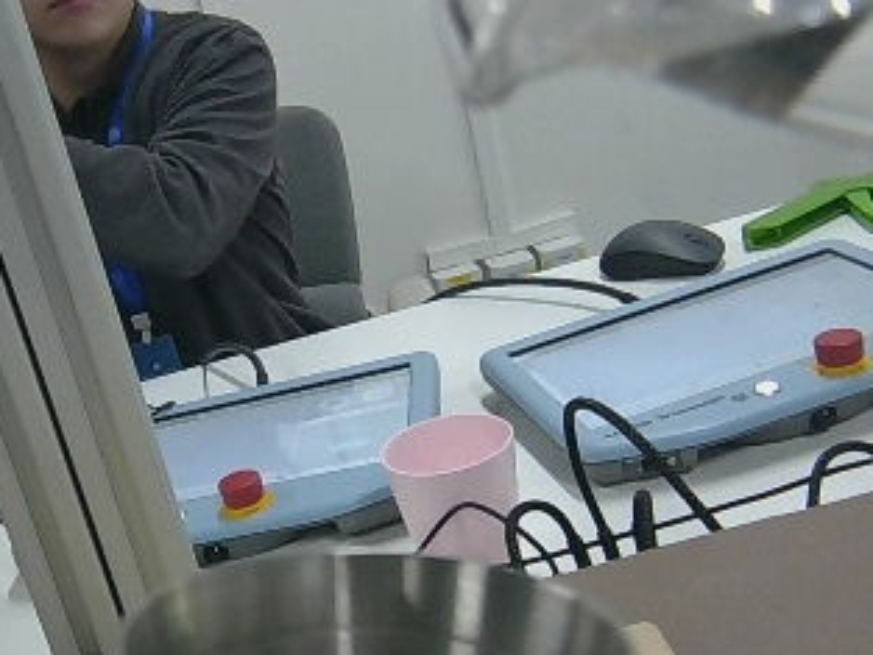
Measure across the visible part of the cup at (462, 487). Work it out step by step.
Actual size ≈ 6.9 cm
Endpoints: (391, 487), (517, 487)
Size in pixels = 517 - 391 = 126 px
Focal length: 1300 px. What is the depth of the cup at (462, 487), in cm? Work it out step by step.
Distance from the camera = focal length × actual size / size in pixels = 1300 × 6.9 / 126 = 71.2 cm
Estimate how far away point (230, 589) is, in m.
0.124
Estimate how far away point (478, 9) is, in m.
0.097
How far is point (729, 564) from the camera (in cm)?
51.2
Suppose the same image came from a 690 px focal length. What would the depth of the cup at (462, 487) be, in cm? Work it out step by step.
Distance from the camera = focal length × actual size / size in pixels = 690 × 6.9 / 126 = 37.8 cm
